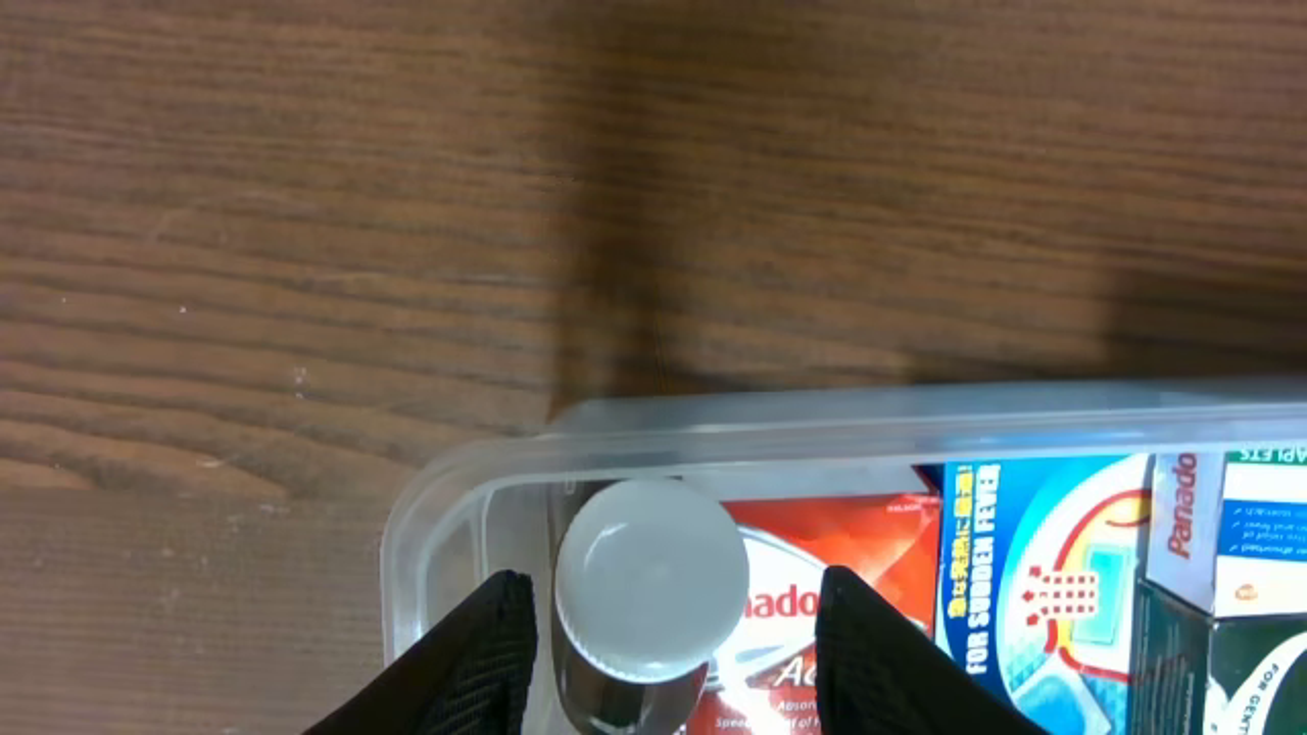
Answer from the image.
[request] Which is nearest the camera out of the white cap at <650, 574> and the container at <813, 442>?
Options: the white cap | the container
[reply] the white cap
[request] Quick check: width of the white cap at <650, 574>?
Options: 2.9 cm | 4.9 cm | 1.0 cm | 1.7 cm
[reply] 2.9 cm
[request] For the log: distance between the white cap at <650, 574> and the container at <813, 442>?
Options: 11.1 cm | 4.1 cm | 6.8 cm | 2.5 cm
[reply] 11.1 cm
